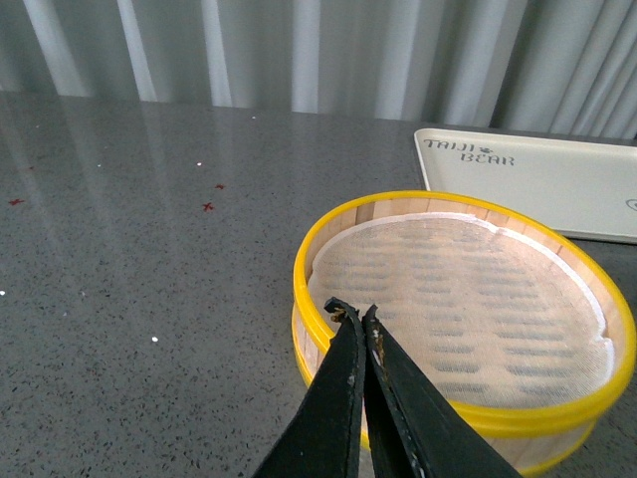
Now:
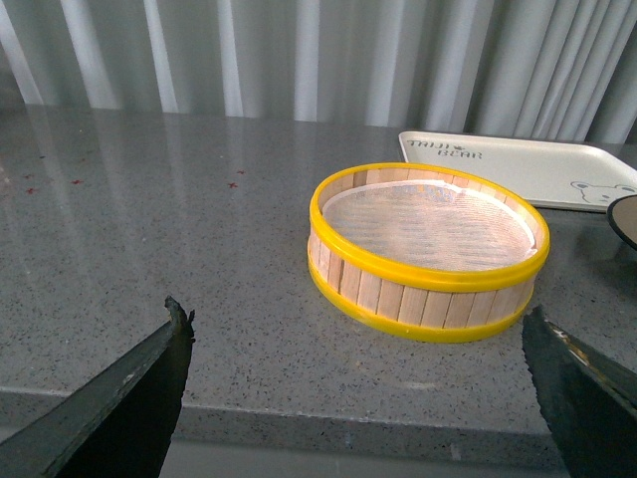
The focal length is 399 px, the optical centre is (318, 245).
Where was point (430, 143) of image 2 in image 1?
[451, 144]
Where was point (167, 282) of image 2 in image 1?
[101, 369]
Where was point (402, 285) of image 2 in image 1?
hidden
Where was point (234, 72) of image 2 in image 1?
[219, 55]
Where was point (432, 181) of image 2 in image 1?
[459, 215]
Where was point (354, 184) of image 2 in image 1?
[357, 220]
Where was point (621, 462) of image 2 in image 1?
on the gripper
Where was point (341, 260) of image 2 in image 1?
hidden
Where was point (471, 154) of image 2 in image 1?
[501, 160]
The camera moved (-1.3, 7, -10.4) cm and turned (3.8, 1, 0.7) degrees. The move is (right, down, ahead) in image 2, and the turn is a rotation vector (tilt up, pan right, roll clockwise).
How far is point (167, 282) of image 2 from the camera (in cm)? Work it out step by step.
In image 1: (101, 369)
Lens distortion: small
With the camera's turn undone = (101, 369) rotated by (-3.8, -1, -0.7) degrees = (88, 403)
Parallax in y = 403 − 282 = 121 px
Pixels from centre = 403 − 245 = 158 px
Depth = (focal length × move down − pixels from centre × move ahead) / parallax = (399 × 7 − 158 × (-10.4)) / 121 = (2793 − (-1643.2)) / 121 = 4436.2 / 121 = 36.7 cm
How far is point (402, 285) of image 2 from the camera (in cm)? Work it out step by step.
In image 1: hidden, so can't triangulate
Depth by eye ≈ 29.5 cm
